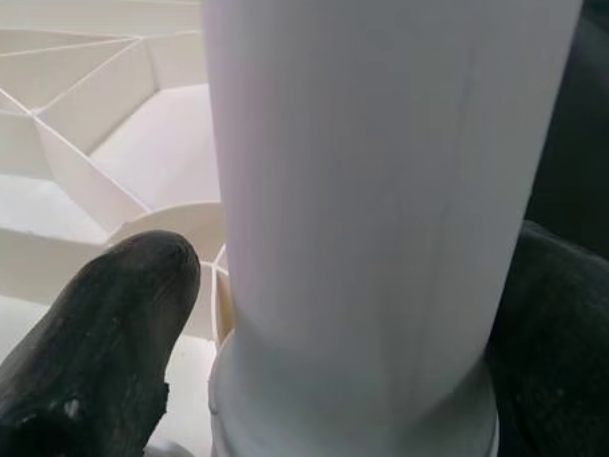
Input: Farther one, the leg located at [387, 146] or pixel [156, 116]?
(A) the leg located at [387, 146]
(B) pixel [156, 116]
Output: (B)
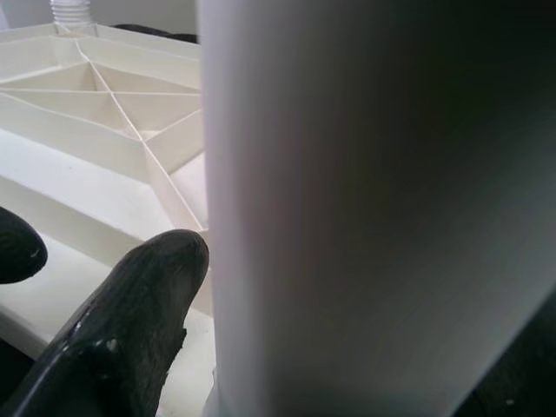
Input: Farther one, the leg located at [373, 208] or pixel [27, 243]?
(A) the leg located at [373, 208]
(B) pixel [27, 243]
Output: (B)
